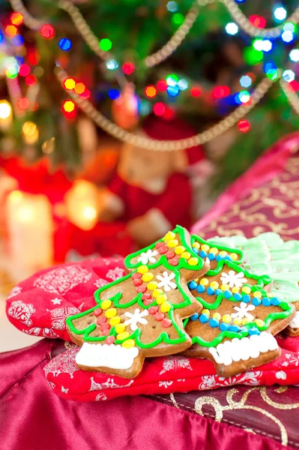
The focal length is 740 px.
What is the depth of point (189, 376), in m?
0.429
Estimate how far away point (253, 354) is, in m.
0.418
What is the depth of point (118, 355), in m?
0.414
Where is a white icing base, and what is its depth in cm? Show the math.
Pixel: (243, 348)
Edges: (212, 355), (276, 340)
Span in the image = √((276 - 212)² + (355 - 340)²) = 66 px
Actual span ≈ 3.7 cm
Depth = focal length · actual span / span in the image = 740 · 3.7 / 66 = 41.5 cm
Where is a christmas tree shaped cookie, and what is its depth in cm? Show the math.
Pixel: (141, 310)
Edges: (90, 370), (192, 250)
Span in the image = √((192 - 90)² + (370 - 250)²) = 157 px
Actual span ≈ 9.3 cm
Depth = focal length · actual span / span in the image = 740 · 9.3 / 157 = 43.8 cm
